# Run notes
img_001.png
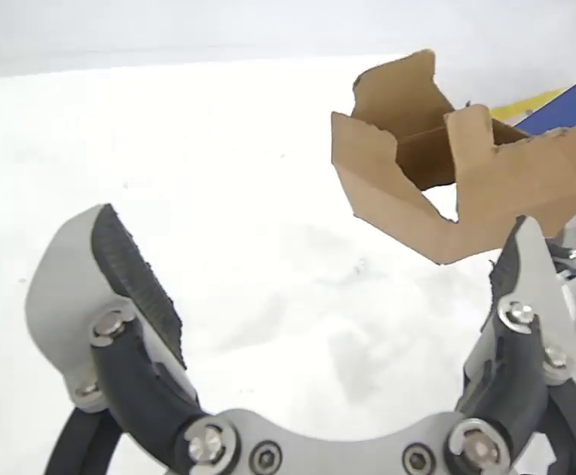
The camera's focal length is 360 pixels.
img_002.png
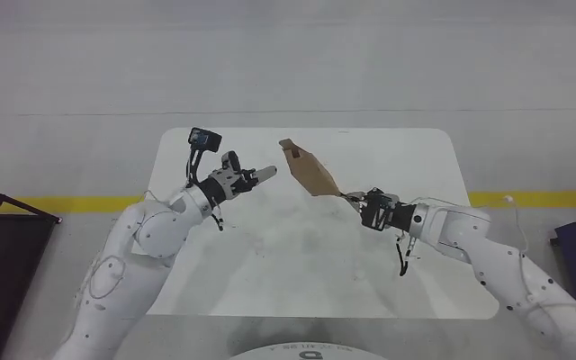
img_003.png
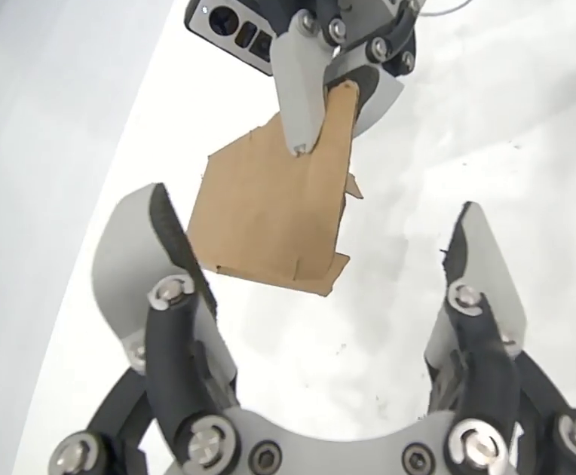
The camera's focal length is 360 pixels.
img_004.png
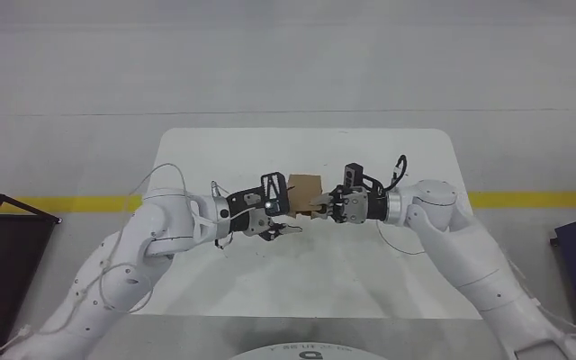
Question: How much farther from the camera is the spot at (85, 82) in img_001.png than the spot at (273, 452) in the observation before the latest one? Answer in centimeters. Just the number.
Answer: 30.7

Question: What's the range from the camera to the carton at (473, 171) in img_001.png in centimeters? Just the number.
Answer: 17.3

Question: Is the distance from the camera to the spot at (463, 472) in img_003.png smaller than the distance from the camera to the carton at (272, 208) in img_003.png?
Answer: Yes.

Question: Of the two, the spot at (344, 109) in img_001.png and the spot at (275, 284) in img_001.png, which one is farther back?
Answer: spot at (344, 109) in img_001.png

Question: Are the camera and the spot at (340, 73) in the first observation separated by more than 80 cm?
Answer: No.

